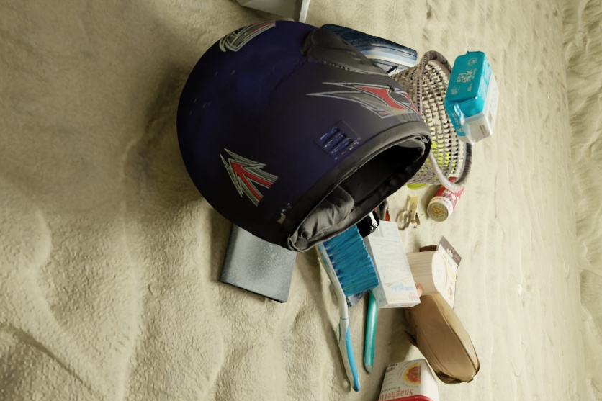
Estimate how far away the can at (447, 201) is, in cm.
147.6
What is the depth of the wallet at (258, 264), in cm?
87.4
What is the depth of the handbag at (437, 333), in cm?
125.1
